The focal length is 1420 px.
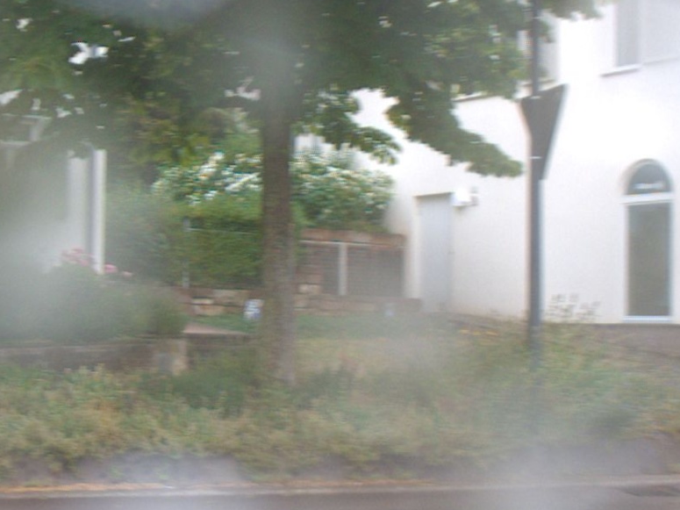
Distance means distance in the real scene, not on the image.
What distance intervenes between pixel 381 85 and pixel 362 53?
873 mm

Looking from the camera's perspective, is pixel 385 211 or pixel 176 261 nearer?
pixel 176 261

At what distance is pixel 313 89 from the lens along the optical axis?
1293 cm

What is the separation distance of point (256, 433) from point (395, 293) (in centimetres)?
1590

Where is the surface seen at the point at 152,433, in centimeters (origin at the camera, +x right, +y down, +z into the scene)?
(-148, 135, 1114)

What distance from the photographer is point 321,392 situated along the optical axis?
12479 mm

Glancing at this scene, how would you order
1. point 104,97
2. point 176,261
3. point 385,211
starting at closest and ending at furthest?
point 104,97 < point 176,261 < point 385,211

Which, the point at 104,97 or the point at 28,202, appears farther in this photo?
the point at 28,202

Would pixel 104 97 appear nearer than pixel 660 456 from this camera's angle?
No

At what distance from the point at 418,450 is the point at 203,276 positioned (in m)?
12.0

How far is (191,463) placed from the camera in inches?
434

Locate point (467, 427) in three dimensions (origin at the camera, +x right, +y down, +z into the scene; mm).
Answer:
(1025, 1334, 11729)

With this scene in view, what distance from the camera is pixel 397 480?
11.3 meters

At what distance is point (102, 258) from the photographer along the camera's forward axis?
775 inches

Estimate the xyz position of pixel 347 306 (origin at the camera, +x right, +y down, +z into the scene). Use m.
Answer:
(0.12, 0.84, 24.18)

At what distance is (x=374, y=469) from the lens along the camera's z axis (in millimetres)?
11177

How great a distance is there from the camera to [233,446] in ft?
36.3

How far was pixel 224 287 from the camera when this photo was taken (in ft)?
75.8

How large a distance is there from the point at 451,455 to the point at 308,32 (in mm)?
3647

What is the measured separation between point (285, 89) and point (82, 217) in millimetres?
7424

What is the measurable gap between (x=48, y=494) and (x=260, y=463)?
65.2 inches

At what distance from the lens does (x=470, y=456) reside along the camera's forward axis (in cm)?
1139

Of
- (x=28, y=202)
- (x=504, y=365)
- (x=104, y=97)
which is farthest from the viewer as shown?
(x=28, y=202)
